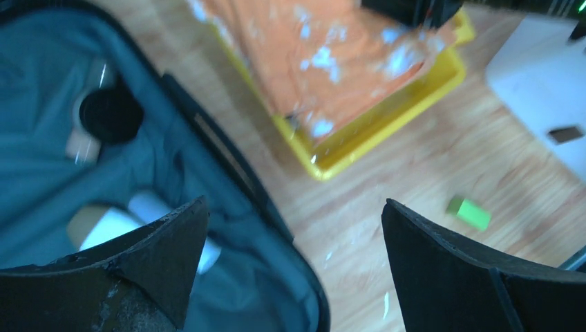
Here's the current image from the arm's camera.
- Starting at the middle of the photo, does the path to the small green block at (x=462, y=207) head towards or away from the left border?
- away from
- To shove the small green block at (x=462, y=207) toward the middle of the image, which side of it do you press on, right or left?
- right
